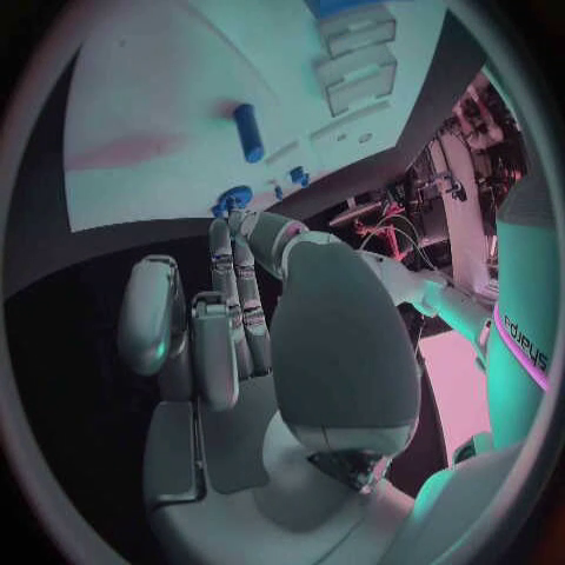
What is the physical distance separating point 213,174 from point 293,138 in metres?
0.11

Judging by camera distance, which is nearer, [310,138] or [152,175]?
[152,175]

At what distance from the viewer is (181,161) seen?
0.13 m

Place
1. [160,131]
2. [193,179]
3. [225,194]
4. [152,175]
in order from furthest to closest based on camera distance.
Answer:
[225,194] > [193,179] > [152,175] > [160,131]

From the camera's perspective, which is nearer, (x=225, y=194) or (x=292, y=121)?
(x=292, y=121)

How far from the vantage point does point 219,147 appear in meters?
0.14

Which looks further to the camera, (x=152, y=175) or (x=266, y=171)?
(x=266, y=171)

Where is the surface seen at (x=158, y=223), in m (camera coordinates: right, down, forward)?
(-0.221, -0.085, 0.232)

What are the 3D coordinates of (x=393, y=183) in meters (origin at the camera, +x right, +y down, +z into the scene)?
(0.509, -0.351, 0.546)

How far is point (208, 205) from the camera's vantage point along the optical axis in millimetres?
254

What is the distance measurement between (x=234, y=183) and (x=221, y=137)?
0.10 metres

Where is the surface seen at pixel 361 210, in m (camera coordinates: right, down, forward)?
(0.827, -0.570, 1.401)

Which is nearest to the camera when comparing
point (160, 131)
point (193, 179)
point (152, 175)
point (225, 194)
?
point (160, 131)

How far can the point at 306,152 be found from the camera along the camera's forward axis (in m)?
0.21

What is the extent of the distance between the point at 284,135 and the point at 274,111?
4.2cm

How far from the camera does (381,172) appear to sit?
0.39 meters

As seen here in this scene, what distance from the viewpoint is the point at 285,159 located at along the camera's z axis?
211mm

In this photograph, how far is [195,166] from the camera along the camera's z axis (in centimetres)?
14.9

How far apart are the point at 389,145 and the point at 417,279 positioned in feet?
0.96

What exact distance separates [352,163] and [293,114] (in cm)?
22.4

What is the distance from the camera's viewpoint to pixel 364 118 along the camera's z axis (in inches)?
5.77

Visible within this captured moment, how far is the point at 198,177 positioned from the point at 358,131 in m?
0.23

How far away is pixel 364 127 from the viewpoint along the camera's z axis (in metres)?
0.17
